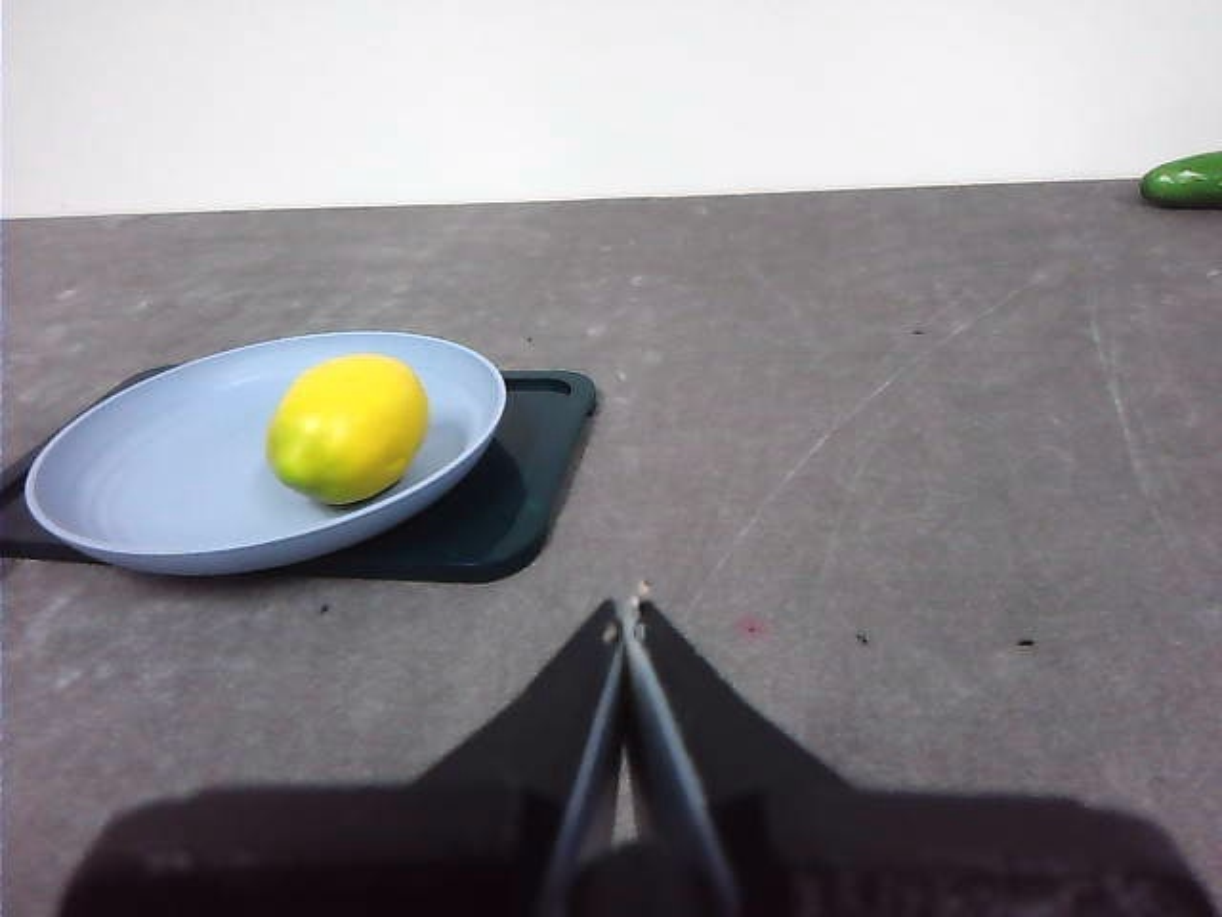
Q: Could a parallel gripper set to 2.7 cm close around the lemon? Answer yes or no.
A: No
Q: The plate at column 134, row 488 from the lemon at column 348, row 426, distance, in centimeters?
A: About 12.2 cm
Q: Give the depth of the black tray relative to the camera. In centimeters, please.
A: About 36.8 cm
